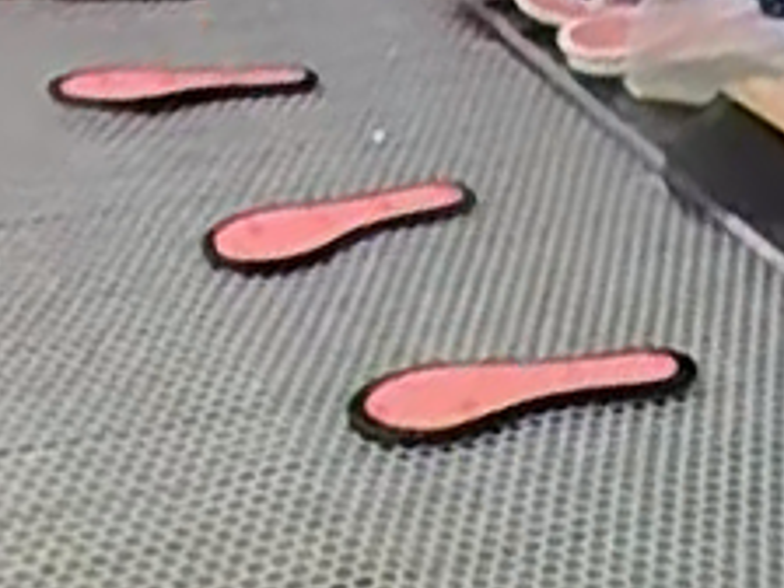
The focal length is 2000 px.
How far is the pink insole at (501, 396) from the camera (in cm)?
127.5
